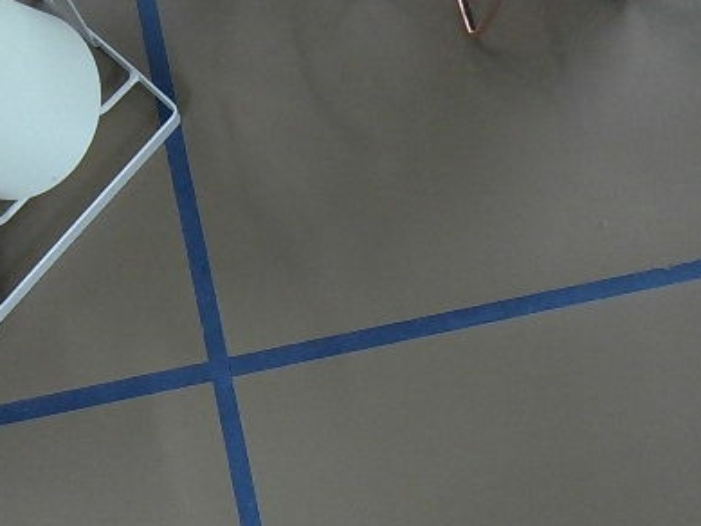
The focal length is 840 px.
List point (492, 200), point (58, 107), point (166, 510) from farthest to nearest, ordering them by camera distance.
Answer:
1. point (492, 200)
2. point (166, 510)
3. point (58, 107)

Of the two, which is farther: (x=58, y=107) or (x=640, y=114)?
(x=640, y=114)

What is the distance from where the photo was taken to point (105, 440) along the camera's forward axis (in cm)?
40.4

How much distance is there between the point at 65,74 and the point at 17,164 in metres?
0.038

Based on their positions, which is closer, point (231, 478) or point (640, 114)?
point (231, 478)

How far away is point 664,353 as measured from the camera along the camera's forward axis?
1.406 ft

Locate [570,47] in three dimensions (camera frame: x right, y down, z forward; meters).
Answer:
(0.115, -0.112, 0.445)

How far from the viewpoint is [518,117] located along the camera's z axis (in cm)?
43.9

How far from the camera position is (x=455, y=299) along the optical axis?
0.424 m

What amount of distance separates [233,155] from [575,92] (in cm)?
18.0

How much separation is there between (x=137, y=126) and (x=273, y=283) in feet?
0.341

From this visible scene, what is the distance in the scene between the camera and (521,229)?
0.431m

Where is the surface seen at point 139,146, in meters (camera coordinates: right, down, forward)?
(-0.106, -0.058, 0.422)

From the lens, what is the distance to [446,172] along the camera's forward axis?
43.2cm

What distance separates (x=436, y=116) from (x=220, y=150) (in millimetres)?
112

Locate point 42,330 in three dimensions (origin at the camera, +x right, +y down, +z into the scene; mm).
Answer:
(-151, 33, 408)

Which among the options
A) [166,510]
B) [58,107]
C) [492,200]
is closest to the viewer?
[58,107]

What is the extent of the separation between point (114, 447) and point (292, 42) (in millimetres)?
222

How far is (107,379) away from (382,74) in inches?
8.15

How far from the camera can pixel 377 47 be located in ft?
1.437

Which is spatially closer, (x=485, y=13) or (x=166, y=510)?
(x=166, y=510)

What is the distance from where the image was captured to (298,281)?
420mm

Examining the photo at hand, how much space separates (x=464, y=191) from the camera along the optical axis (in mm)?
432
